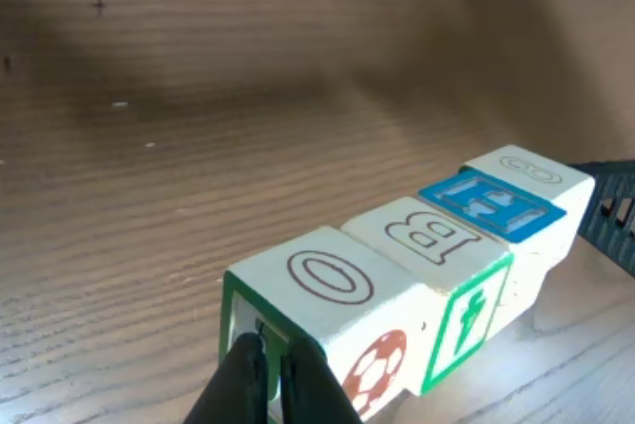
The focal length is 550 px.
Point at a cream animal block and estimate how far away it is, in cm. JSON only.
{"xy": [318, 288], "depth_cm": 9.9}
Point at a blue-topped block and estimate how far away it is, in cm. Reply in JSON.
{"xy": [476, 196], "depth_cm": 14.0}
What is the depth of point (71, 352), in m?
0.178
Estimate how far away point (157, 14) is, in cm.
20.5
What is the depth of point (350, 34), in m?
0.263
